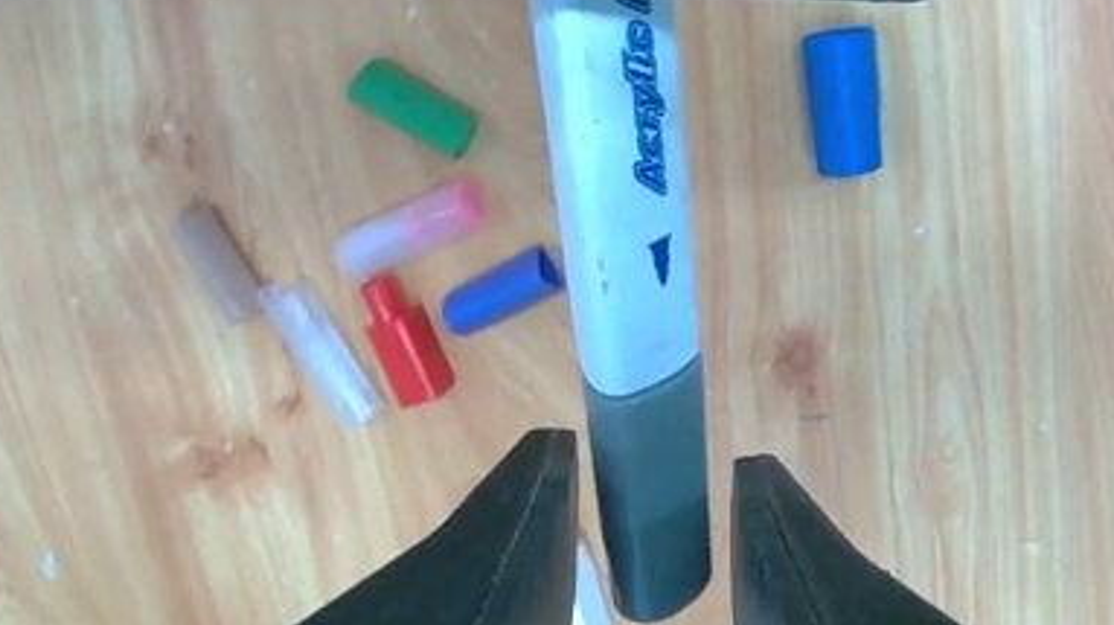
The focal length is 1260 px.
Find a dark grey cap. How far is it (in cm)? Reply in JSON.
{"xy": [655, 530], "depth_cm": 13.1}
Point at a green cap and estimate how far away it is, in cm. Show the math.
Position in the image: (417, 106)
Edges: (356, 72), (474, 140)
Span in the image = √((474 - 356)² + (140 - 72)²) = 136 px
Actual span ≈ 3.3 cm
Depth = focal length × actual span / span in the image = 1260 × 3.3 / 136 = 30.6 cm
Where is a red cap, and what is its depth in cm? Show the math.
Position in the image: (405, 341)
Edges: (377, 274), (429, 400)
Span in the image = √((429 - 377)² + (400 - 274)²) = 136 px
Actual span ≈ 3.5 cm
Depth = focal length × actual span / span in the image = 1260 × 3.5 / 136 = 32.4 cm
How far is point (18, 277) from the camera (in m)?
0.355
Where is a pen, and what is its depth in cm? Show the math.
Position in the image: (620, 187)
Edges: (570, 308), (695, 296)
Span in the image = √((695 - 570)² + (308 - 296)²) = 126 px
Actual span ≈ 1.2 cm
Depth = focal length × actual span / span in the image = 1260 × 1.2 / 126 = 12.0 cm
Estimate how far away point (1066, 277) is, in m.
0.286
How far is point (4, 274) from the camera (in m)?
0.356
